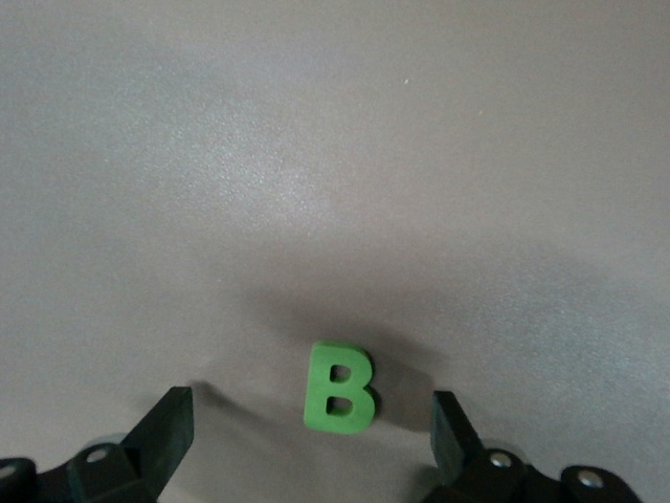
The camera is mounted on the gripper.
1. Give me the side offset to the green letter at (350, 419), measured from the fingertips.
Right: 0.015 meters.
